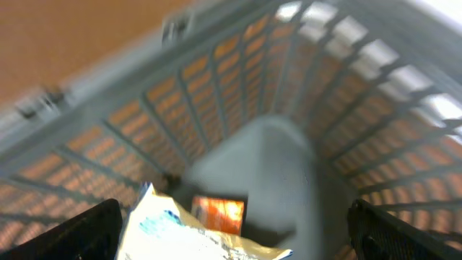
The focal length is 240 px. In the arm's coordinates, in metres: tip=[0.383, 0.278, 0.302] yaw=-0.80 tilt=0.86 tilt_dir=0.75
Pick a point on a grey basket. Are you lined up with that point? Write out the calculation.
Grey basket: at (342, 65)
Where the gripper would land if lowered vertically: (227, 225)
Offset right in the image ≈ 0.121 m
Offset up in the image ≈ 0.159 m
Image right, in the arm's axes = (cos(yaw), sin(yaw)) = (cos(-0.80), sin(-0.80)) = (0.697, -0.717)
Image up, in the arm's axes = (-sin(yaw), cos(yaw)) = (0.717, 0.697)
Move = offset right · image right + offset up · image up = 0.121 · (0.697, -0.717) + 0.159 · (0.717, 0.697) = (0.198, 0.024) m
Target = tip + move = (0.383, 0.278) + (0.198, 0.024) = (0.581, 0.302) m
Distance to move = √(0.198² + 0.024²) = 0.199 m
Lined up (within 0.02 m)? 0.199 ≥ 0.02, so no
